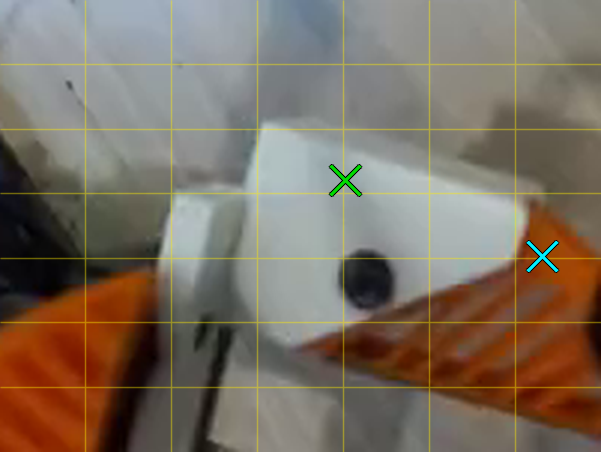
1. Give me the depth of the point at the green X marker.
Approximately 20.0 cm.
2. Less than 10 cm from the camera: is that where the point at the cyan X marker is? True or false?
False.
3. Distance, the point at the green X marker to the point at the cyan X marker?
They're about 3.8 cm apart.
